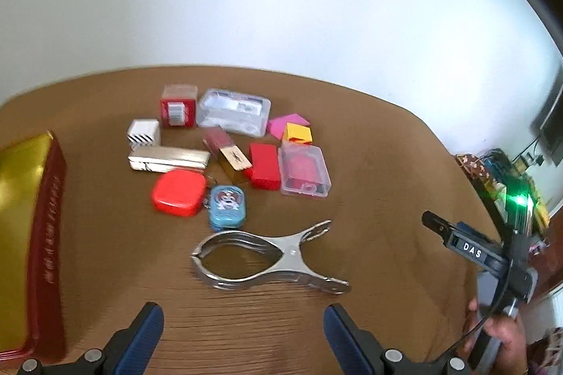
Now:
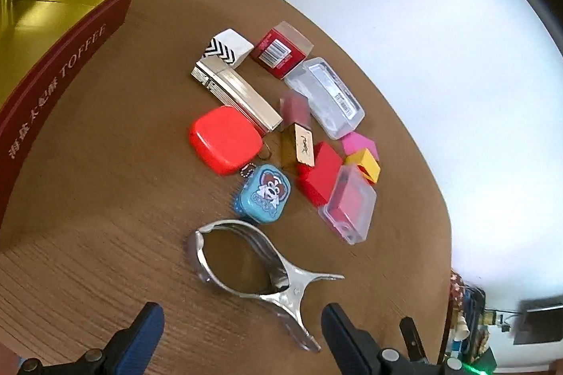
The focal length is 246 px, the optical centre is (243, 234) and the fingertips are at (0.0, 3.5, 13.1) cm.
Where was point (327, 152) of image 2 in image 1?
[259, 148]
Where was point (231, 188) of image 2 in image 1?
[204, 219]
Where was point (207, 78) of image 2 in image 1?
[143, 164]
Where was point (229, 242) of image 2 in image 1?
[226, 253]
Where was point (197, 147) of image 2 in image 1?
[165, 209]
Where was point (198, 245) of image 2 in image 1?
[198, 265]
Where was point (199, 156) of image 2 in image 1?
[169, 213]
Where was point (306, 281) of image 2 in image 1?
[296, 242]
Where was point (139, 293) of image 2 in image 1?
[179, 321]
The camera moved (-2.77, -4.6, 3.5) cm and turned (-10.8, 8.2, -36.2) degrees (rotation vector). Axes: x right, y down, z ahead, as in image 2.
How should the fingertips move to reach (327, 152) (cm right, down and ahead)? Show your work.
Same point in image 1: (259, 148)
Lens distortion: too large to triangulate
Estimated depth: about 20.8 cm
Right of the camera: about 7.8 cm
Down from the camera: about -7.6 cm
From the fingertips = (right, down, depth) - fingertips = (7.8, -7.6, 20.8) - (0.0, 3.5, 13.1) = (7.8, -11.1, 7.7) cm
Between the fingers? no
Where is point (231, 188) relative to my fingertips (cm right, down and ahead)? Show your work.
Same point in image 1: (204, 219)
Lens distortion: small
Corrected for the turn = (204, 219) rotated by (10.8, -8.2, 36.2) degrees = (200, 140)
Parallax in y = 140 - 188 = -48 px
Pixels from centre = 140 - 234 = -94 px
Depth = (focal length * move down - pixels from centre * move ahead) / parallax = (246 * (-4.6) - (-94) * 3.5) / (-48) = (-1131.6 - (-329)) / (-48) = -802.6 / (-48) = 16.7 cm
Right of the camera = (x - centre x) * depth / focal length = (231 - 243) * 16.7 / 246 = -0.8 cm
Down from the camera = (y - centre y) * depth / focal length = (188 - 234) * 16.7 / 246 = -3.1 cm
From the fingertips = (right, down, depth) - fingertips = (-0.8, -3.1, 16.7) - (0.0, 3.5, 13.1) = (-0.8, -6.6, 3.6) cm
Between the fingers? no
